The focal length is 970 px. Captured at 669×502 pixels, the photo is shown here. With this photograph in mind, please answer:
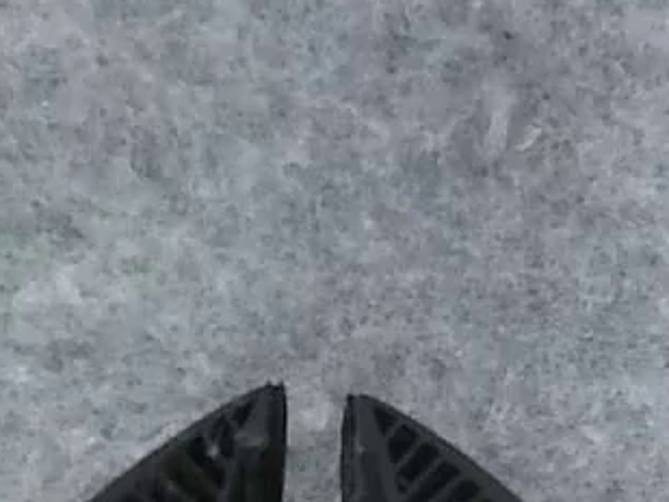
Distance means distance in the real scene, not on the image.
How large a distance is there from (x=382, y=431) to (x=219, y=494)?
2.7 centimetres

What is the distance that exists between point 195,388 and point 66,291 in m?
0.032

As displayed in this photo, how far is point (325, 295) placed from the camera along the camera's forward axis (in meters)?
0.201

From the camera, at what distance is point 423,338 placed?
0.201 meters

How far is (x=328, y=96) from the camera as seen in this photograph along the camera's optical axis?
0.205 m

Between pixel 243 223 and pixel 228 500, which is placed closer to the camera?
pixel 228 500

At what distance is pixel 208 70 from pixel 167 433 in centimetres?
7.4

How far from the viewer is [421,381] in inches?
7.88

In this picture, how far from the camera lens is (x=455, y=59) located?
0.207 metres

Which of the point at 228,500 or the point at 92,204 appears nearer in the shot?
the point at 228,500

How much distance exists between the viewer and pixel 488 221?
20.5 centimetres

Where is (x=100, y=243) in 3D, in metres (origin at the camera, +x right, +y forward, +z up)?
(-0.047, 0.199, 0.001)

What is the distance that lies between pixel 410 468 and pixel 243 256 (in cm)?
8.8

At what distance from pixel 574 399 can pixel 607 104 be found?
0.209ft

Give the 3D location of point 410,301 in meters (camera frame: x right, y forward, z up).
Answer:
(0.016, 0.202, -0.011)

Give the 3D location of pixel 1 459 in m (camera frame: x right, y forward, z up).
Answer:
(-0.065, 0.193, -0.041)

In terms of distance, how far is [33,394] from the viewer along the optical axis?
195 mm

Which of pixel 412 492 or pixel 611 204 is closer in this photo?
pixel 412 492

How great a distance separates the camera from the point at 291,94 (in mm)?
204

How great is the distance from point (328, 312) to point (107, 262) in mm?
45

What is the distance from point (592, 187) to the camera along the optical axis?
20.7cm
